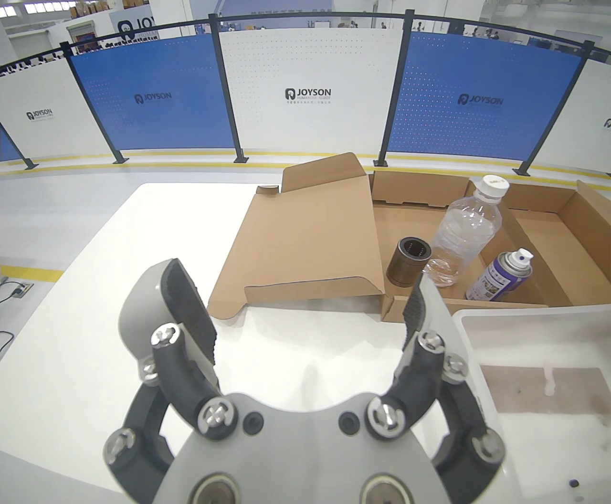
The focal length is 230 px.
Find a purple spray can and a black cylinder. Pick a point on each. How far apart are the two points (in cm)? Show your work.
Purple spray can: pixel (501, 278), depth ~ 29.0 cm
Black cylinder: pixel (407, 262), depth ~ 33.6 cm
Difference in the image plane ~ 11.0 cm
Depth difference = 33.6 - 29.0 = 4.6 cm
Straight-line distance = sqrt(difference in the image plane**2 + depth difference**2) = sqrt(11.0**2 + 4.6**2) = 11.9 cm
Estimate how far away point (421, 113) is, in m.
2.00
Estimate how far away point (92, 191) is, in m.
2.20
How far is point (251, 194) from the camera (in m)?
0.57
